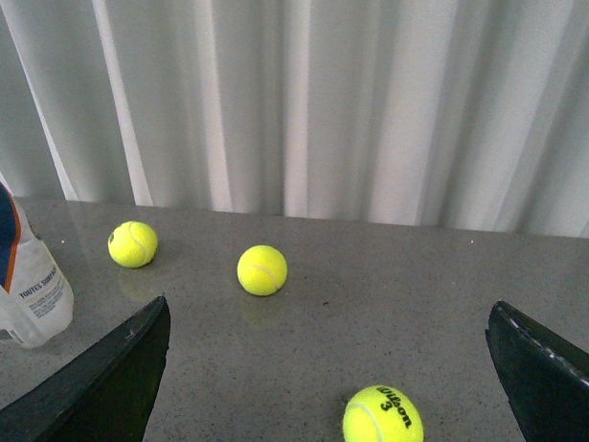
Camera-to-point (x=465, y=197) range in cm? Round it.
69 cm
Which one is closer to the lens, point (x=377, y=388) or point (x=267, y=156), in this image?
point (x=377, y=388)
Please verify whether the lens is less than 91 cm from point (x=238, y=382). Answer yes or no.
yes
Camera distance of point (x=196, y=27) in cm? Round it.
57 cm
